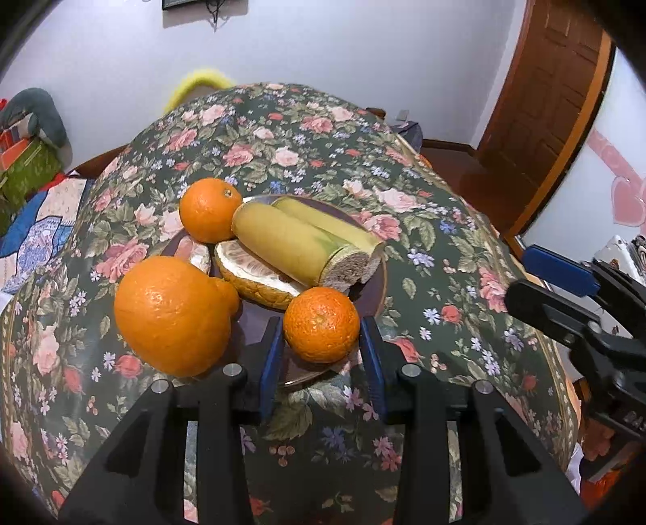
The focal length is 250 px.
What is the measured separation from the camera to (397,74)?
117.3 centimetres

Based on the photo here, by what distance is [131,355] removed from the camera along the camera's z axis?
133 mm

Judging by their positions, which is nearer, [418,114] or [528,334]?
[528,334]

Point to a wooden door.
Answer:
(553, 105)

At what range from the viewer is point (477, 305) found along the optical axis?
21.3 centimetres

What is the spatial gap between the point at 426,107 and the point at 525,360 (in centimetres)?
180.9

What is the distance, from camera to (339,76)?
112.3cm

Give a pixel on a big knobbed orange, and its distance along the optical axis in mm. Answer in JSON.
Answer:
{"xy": [174, 315], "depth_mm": 90}

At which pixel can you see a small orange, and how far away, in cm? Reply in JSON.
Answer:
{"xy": [321, 325], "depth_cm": 10.4}

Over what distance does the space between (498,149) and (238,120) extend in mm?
2069

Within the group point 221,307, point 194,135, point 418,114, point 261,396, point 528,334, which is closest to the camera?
point 261,396

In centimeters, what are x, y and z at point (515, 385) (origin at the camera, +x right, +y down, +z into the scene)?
(18.1, 11.8, 15.9)

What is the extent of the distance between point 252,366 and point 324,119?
45.3cm

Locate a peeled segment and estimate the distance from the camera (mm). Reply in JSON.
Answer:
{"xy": [196, 253], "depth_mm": 185}

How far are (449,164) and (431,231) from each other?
1824mm

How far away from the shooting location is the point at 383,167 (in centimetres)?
33.8

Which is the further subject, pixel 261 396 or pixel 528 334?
pixel 528 334

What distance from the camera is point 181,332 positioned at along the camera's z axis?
91 mm

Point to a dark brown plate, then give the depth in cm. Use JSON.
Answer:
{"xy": [374, 291], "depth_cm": 17.2}

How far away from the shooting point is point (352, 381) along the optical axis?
0.487 ft

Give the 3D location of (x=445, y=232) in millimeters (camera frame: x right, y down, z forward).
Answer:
(139, -33, 259)

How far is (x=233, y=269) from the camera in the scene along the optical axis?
0.552 ft

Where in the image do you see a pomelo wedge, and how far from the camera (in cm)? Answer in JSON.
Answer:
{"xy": [254, 277], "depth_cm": 16.3}
